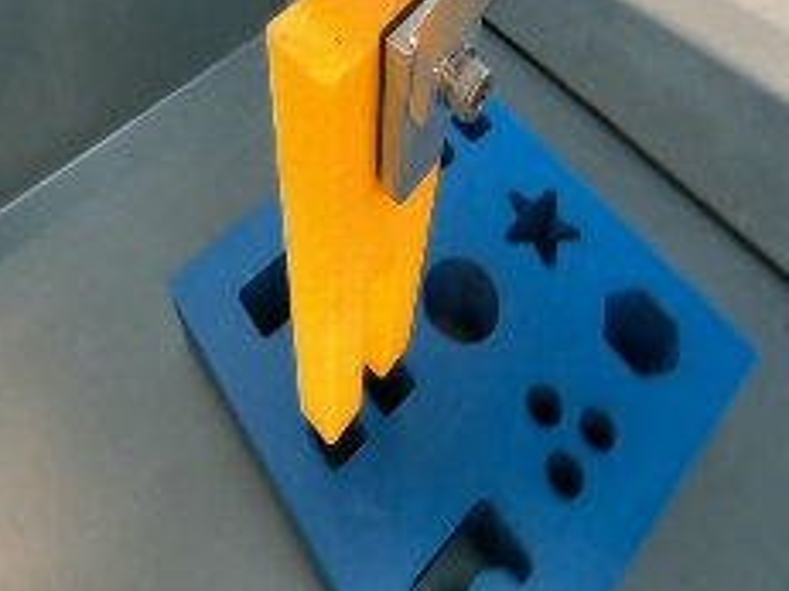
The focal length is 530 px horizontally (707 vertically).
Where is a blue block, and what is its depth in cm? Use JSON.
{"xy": [558, 384], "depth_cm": 27.1}
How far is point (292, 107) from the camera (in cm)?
12.3
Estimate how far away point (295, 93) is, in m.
0.119
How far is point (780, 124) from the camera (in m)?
0.351
